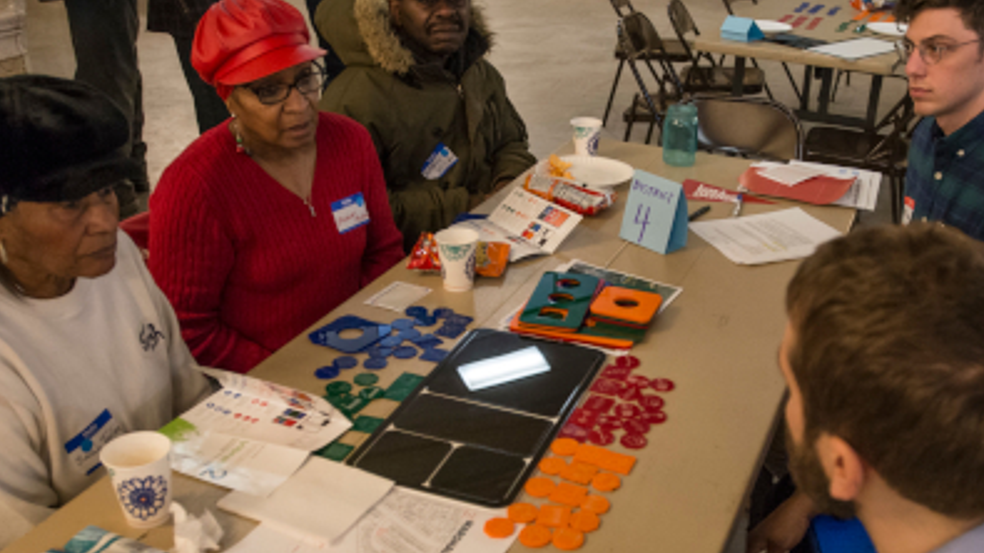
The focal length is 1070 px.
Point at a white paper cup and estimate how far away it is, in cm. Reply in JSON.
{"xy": [140, 477], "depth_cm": 114.0}
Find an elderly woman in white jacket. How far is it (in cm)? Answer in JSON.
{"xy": [31, 320], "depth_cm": 128.8}
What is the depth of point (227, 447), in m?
1.310
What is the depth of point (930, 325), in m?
0.855
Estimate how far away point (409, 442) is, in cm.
133.4
